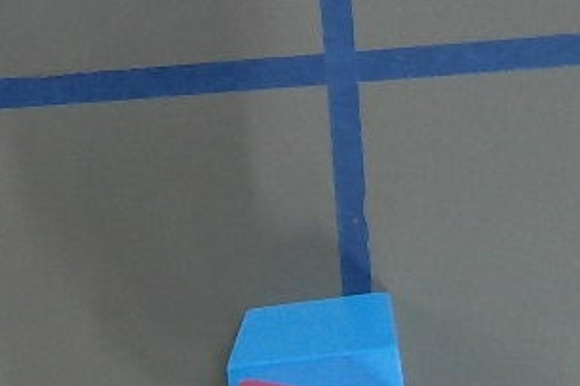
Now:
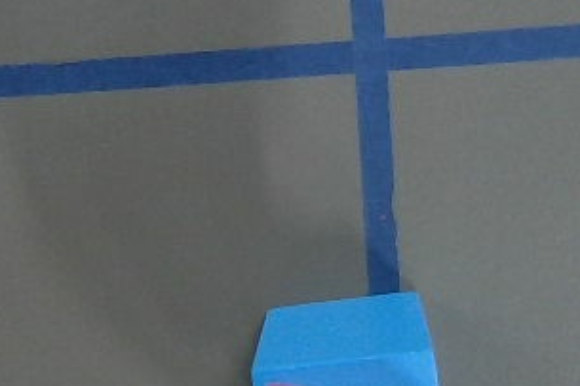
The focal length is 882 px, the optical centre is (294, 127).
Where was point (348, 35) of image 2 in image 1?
[320, 48]
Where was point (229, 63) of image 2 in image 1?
[207, 76]
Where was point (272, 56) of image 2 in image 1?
[248, 68]
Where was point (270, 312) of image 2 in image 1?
[248, 312]
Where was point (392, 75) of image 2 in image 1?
[362, 86]
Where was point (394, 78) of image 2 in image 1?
[364, 89]
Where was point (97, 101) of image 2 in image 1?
[83, 112]
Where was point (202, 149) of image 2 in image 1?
[182, 157]
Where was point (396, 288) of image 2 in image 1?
[368, 288]
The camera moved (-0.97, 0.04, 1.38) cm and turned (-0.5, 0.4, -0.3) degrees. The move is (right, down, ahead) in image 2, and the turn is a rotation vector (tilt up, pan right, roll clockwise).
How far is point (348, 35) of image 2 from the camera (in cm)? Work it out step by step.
Same point in image 1: (320, 48)
Lens distortion: small
Without the rotation = (320, 48) rotated by (0.5, -0.4, 0.3) degrees = (314, 40)
Disparity in x = 314 − 348 = -34 px
Pixels from centre = 314 − 294 = 20 px
Depth = (focal length × move right − pixels from centre × move ahead) / disparity = (882 × (-0.97) − 20 × 1.38) / (-34) = (-855.54 − 27.6) / (-34) = -883.14 / (-34) = 26.0 cm
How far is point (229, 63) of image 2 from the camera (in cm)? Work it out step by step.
Same point in image 1: (207, 76)
Lens distortion: small
Without the rotation = (207, 76) rotated by (0.5, -0.4, 0.3) degrees = (201, 68)
Disparity in x = 201 − 229 = -28 px
Pixels from centre = 201 − 294 = -93 px
Depth = (focal length × move right − pixels from centre × move ahead) / disparity = (882 × (-0.97) − (-93) × 1.38) / (-28) = (-855.54 − (-128.34)) / (-28) = -727.2 / (-28) = 26.0 cm
